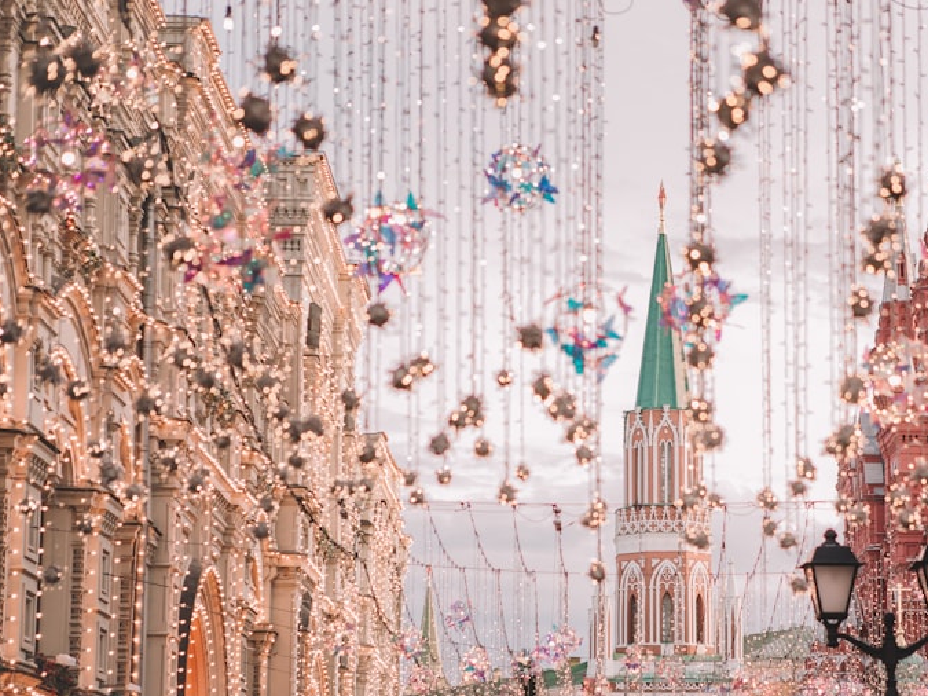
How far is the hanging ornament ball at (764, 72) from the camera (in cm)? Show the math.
Edge pixels: (762, 47), (762, 96)
Physical size ≈ 23.6 cm
Apparent size = 96 − 47 = 49 px
Focal length ≈ 2040 px
Distance from the camera = focal length × physical size / apparent size = 2040 × 23.6 / 49 = 982.5 cm
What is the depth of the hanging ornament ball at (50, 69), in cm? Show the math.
Edge pixels: (47, 49), (47, 95)
Physical size ≈ 26.3 cm
Apparent size = 95 − 49 = 46 px
Distance from the camera = focal length × physical size / apparent size = 2040 × 26.3 / 46 = 1166.3 cm
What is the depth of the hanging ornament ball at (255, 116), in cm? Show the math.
Edge pixels: (255, 94), (255, 134)
Physical size ≈ 20.1 cm
Apparent size = 134 − 94 = 40 px
Distance from the camera = focal length × physical size / apparent size = 2040 × 20.1 / 40 = 1025.1 cm
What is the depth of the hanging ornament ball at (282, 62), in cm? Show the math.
Edge pixels: (278, 42), (278, 83)
Physical size ≈ 20.7 cm
Apparent size = 83 − 42 = 41 px
Distance from the camera = focal length × physical size / apparent size = 2040 × 20.7 / 41 = 1030.0 cm
